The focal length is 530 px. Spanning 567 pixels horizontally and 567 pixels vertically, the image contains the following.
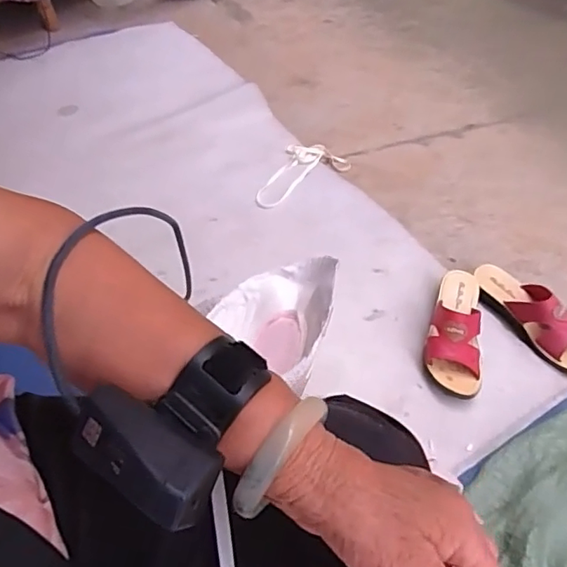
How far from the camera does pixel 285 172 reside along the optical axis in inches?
46.35

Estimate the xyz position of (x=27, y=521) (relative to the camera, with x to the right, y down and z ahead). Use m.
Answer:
(-0.139, 0.127, 0.305)

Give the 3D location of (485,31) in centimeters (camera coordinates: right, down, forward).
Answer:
(63.1, -78.7, 158.3)

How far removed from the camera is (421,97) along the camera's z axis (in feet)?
4.517

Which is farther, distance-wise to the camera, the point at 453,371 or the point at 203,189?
the point at 203,189

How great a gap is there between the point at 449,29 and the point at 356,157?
2.667 ft

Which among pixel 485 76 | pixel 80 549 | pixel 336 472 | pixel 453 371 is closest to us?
pixel 336 472

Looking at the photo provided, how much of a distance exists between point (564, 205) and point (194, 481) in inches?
43.94

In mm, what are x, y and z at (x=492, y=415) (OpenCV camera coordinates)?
(313, 193, 818)

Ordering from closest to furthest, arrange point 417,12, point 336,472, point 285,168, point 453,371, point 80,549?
point 336,472, point 80,549, point 453,371, point 285,168, point 417,12

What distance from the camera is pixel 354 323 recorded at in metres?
0.936

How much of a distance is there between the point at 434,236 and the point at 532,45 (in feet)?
2.948

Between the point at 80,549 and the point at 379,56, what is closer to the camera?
the point at 80,549

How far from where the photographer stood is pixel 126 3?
1713 millimetres

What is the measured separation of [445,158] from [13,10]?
4.281 feet

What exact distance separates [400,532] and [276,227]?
85.9 centimetres

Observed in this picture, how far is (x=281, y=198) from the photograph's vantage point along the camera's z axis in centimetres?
113.2

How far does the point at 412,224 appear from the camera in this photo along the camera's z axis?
3.538 ft

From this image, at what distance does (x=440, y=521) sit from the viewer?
0.846ft

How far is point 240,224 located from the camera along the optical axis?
1.088 metres

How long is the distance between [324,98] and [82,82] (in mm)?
717

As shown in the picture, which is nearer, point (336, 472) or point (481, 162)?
point (336, 472)

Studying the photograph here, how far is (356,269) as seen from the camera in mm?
1005
